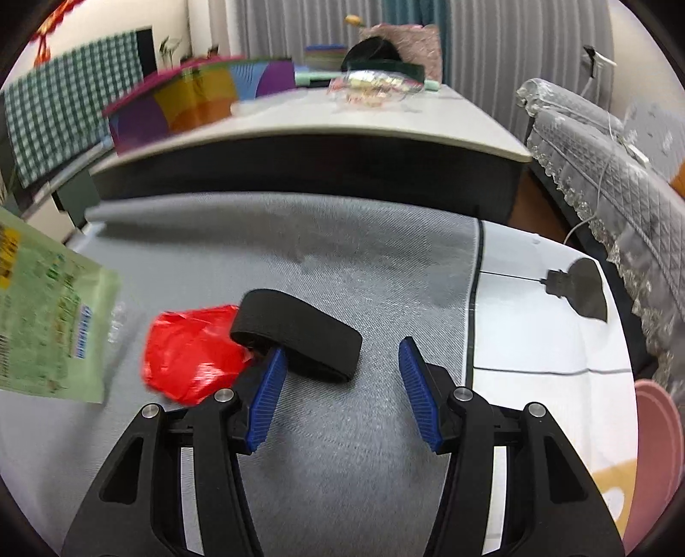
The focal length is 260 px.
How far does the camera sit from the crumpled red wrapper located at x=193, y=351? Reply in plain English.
The distance from the camera to the crumpled red wrapper located at x=193, y=351 is 11.9 centimeters.

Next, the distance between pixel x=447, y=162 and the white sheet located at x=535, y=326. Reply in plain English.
The estimated distance from the white sheet located at x=535, y=326 to pixel x=447, y=162 is 12.1 centimeters.

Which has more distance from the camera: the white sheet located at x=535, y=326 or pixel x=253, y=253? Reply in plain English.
Depth comparison of pixel x=253, y=253 and the white sheet located at x=535, y=326: the farther is pixel x=253, y=253.

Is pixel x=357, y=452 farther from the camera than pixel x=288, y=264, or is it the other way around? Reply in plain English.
Comparing pixel x=288, y=264 and pixel x=357, y=452, the more distant object is pixel x=288, y=264.

